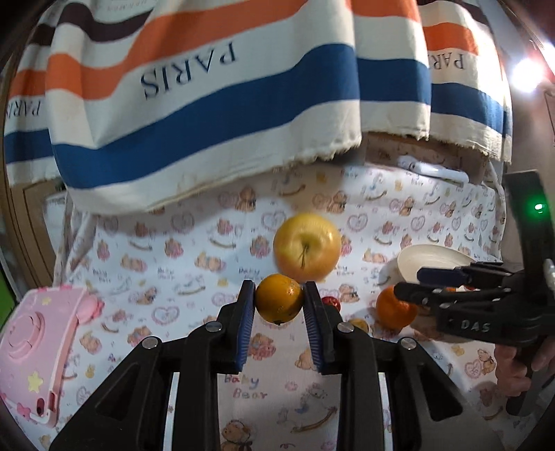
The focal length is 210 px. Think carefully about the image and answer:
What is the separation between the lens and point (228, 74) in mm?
190

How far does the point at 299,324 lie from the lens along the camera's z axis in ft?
0.703

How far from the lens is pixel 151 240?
0.284 m

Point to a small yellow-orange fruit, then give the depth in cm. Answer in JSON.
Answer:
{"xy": [279, 298], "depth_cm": 10.7}

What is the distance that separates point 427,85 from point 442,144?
330 mm

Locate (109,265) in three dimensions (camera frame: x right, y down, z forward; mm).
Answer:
(-276, 56, 270)

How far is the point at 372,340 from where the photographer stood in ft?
0.216

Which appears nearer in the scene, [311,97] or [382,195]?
[311,97]

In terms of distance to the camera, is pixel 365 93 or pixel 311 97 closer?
pixel 311 97

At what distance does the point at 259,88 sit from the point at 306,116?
0.219ft

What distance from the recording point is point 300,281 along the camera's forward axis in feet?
0.849

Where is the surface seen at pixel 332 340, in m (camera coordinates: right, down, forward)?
(0.021, 0.041, 0.071)

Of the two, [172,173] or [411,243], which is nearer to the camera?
[172,173]

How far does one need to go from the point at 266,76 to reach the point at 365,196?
0.218 m

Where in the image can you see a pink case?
(38,350)

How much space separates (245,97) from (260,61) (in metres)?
0.051

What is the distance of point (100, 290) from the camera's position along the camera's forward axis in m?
0.253

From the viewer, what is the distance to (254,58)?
18.3cm

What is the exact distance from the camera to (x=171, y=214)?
28.0 centimetres
